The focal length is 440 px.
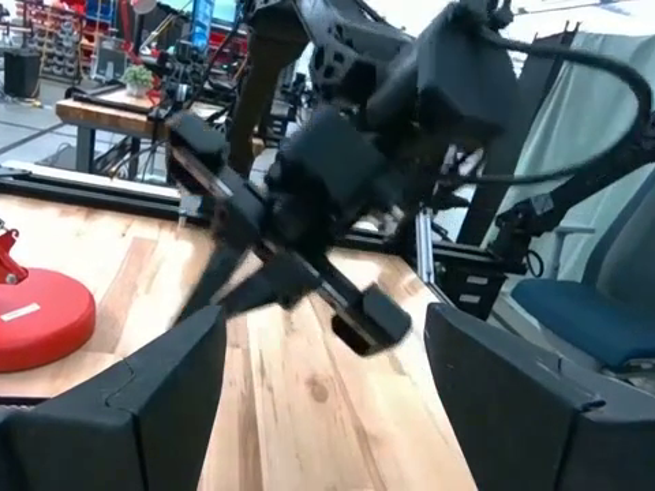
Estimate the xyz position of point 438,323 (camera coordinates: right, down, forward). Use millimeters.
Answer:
(24, 17, 99)

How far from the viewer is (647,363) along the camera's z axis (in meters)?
1.548

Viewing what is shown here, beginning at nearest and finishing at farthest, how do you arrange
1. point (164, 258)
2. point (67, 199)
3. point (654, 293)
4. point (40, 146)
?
point (164, 258)
point (67, 199)
point (654, 293)
point (40, 146)

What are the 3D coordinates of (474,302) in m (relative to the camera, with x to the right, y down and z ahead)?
(0.303, 0.118, 0.945)

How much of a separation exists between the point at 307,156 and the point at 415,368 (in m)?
0.360

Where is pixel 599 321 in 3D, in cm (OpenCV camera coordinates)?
(99.6, 27.9, 169.0)

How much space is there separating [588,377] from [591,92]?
3048mm

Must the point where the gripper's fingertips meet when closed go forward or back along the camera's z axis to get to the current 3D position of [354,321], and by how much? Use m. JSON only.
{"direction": "forward", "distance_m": 0.154}

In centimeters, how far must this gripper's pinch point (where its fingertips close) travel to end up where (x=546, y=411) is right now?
5.4

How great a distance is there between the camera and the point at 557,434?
6.3 centimetres

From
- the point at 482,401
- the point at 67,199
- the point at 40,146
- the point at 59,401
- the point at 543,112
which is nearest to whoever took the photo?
the point at 59,401

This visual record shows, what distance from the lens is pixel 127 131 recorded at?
1.608m

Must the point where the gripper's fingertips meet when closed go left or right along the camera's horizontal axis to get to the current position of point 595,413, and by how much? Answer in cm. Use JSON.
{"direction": "right", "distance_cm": 3.3}

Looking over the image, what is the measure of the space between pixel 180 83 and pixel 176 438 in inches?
74.30

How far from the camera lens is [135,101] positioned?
1926 millimetres

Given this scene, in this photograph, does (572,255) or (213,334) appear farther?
(572,255)

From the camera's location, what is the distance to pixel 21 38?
4.176 metres

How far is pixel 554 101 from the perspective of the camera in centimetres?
279.2

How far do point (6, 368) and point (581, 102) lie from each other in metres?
3.024

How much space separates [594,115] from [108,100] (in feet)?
8.335

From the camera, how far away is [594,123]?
101.32 inches

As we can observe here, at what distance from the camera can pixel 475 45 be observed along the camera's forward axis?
9.41 inches

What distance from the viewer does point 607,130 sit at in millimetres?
2502

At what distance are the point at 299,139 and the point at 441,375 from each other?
0.597 feet

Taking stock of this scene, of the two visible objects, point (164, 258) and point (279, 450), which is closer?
point (279, 450)

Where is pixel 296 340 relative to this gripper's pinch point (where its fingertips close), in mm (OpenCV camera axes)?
(-39, 91, 408)

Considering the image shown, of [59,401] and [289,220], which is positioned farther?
[289,220]
